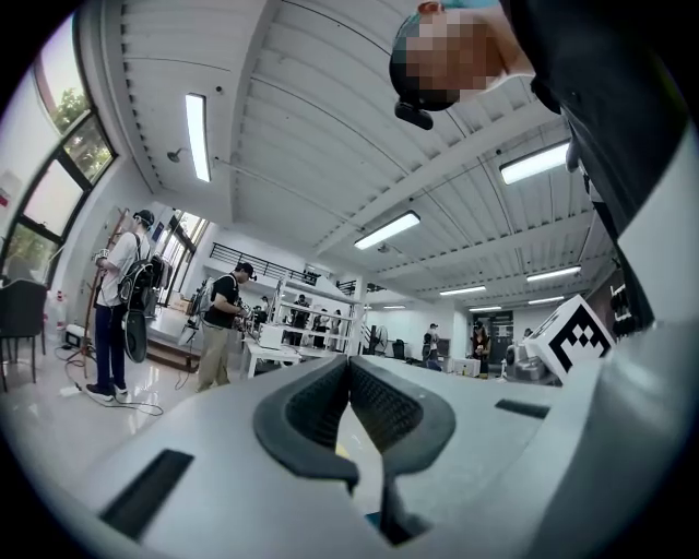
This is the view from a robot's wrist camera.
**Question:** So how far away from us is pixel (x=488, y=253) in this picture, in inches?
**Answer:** ~95.1 inches

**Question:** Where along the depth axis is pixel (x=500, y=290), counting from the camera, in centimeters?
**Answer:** ~368.9 centimeters

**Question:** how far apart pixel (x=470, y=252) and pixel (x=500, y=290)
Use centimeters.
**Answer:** ~243.2 centimeters

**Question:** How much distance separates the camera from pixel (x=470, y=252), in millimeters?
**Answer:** ~2698 millimeters

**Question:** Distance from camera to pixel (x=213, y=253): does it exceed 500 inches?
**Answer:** no

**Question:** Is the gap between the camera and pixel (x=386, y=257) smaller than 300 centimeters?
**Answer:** no

